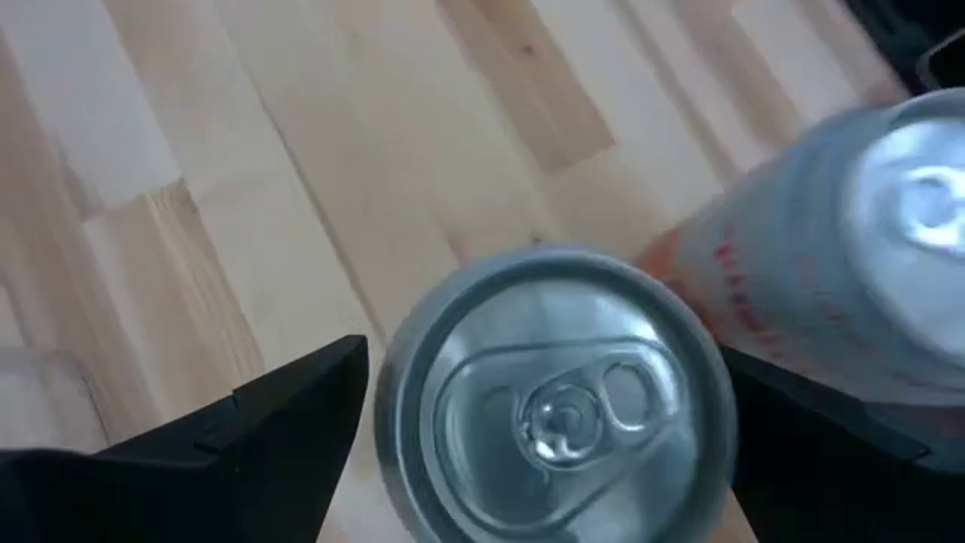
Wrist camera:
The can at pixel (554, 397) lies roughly 2.6 cm from the fingertips.
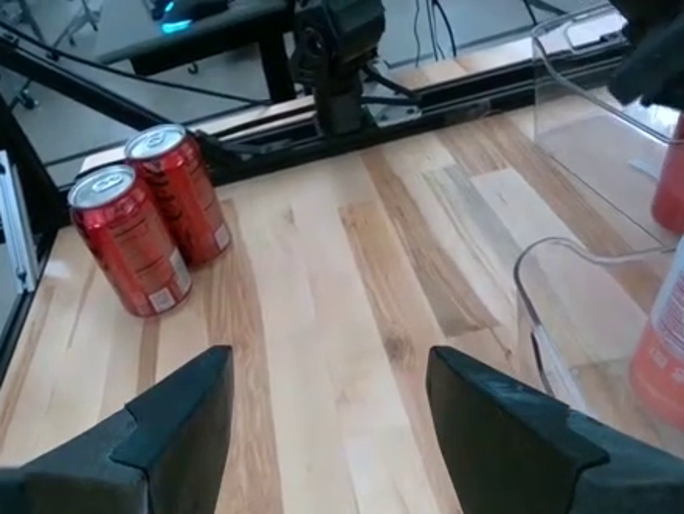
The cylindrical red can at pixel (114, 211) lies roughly 30.5 cm from the fingertips.
